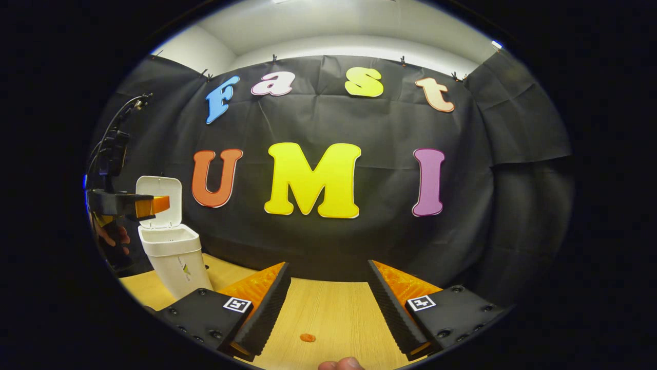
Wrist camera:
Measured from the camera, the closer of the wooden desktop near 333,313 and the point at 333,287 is the wooden desktop near 333,313.
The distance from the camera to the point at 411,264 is 0.608 metres.
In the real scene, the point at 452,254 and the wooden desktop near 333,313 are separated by 0.631 metres, point to point.
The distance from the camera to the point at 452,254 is 0.585 metres.
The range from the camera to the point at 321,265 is 0.627 metres.
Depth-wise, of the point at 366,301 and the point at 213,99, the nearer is the point at 366,301.
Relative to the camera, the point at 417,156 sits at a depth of 0.585 metres.
